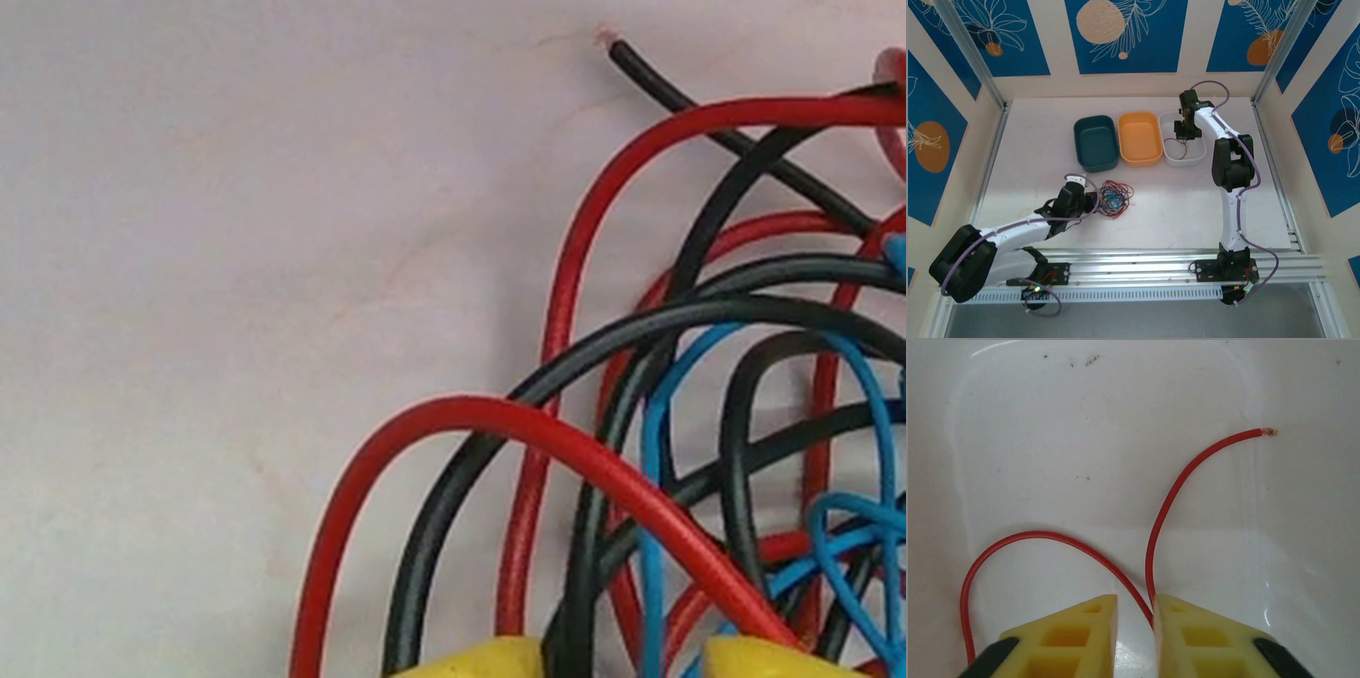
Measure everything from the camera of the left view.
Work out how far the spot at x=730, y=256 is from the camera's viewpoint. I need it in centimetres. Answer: About 15.5 centimetres.
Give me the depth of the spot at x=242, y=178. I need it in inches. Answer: About 5.4 inches.
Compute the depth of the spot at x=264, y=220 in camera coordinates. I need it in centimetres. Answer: About 13.8 centimetres.
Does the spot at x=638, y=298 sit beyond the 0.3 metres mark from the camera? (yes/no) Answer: No.
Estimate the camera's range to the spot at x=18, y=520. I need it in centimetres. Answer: About 12.3 centimetres.
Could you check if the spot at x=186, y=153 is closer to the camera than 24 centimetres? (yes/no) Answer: Yes.
